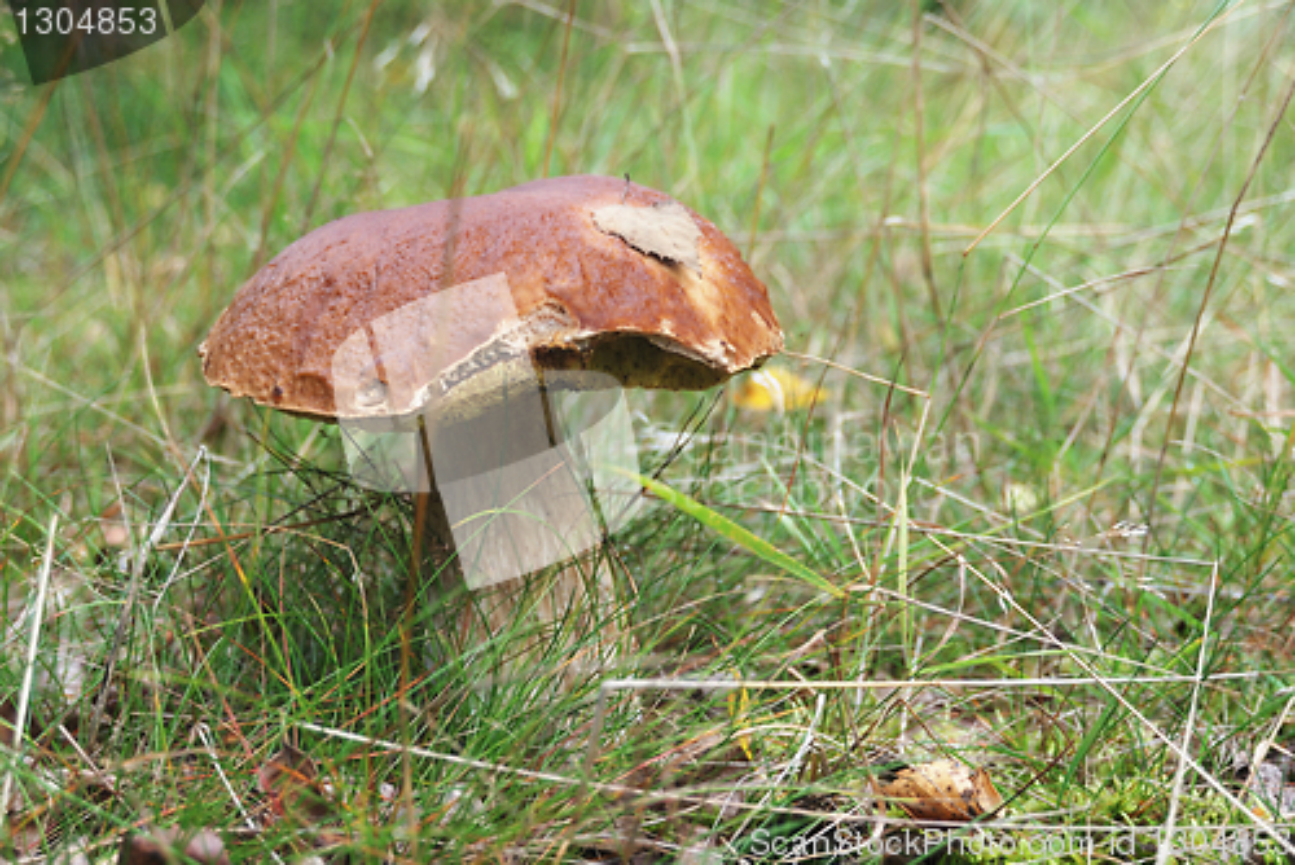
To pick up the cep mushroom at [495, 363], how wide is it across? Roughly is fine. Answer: about 122 mm
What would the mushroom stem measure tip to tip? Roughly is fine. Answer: about 76 mm
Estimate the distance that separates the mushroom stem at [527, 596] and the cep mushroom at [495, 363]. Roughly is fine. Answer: about 76 mm
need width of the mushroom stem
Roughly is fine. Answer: about 48 mm
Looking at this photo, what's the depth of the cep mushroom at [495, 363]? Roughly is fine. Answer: about 215 mm
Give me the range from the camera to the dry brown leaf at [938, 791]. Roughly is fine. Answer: about 228 mm
